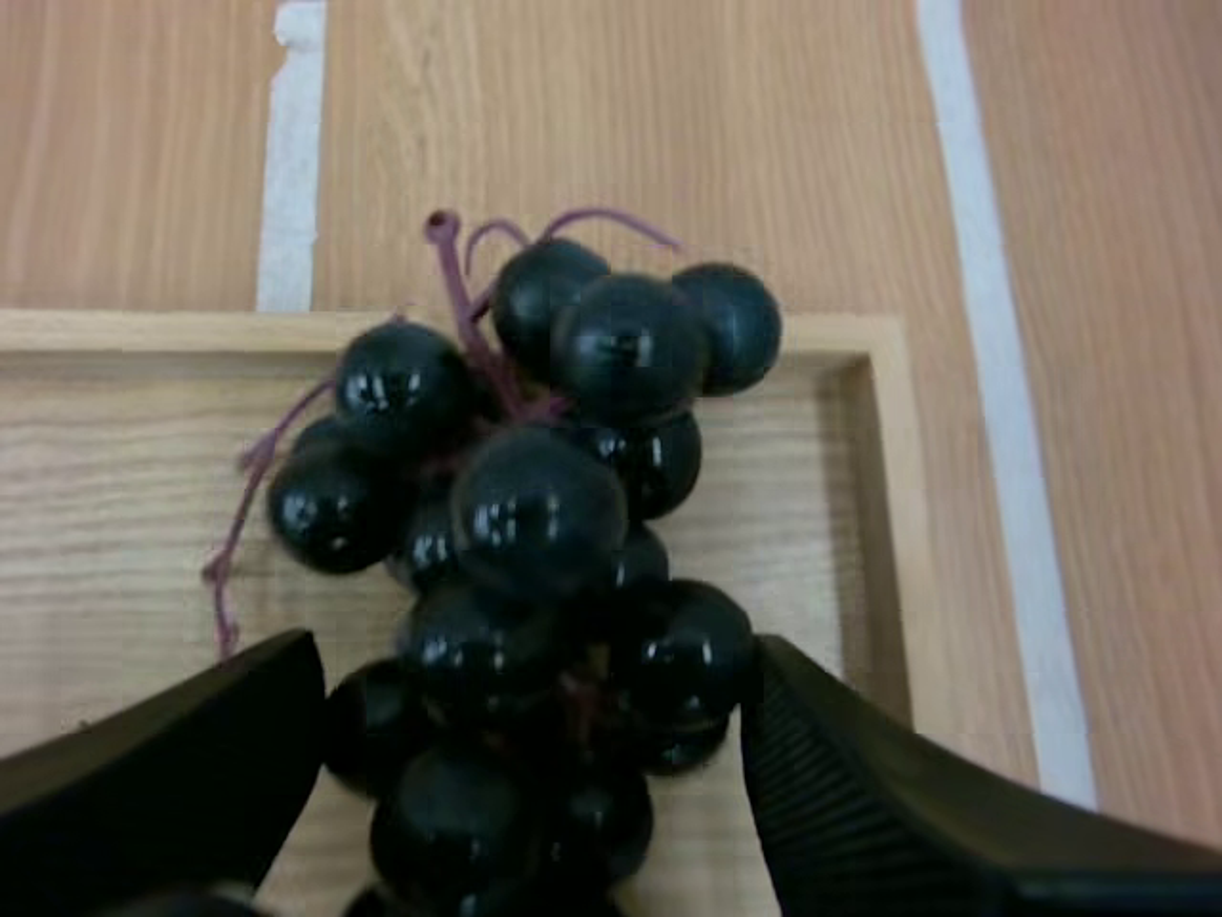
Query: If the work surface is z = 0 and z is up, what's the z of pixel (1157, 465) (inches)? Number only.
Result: 0.0
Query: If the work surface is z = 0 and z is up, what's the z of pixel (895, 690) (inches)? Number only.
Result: 0.6
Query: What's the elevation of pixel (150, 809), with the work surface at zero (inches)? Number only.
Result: 2.8
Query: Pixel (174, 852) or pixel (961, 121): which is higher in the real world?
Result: pixel (174, 852)
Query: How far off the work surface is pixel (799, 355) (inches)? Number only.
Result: 0.7
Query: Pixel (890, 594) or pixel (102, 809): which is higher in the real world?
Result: pixel (102, 809)
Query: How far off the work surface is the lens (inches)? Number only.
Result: 6.1
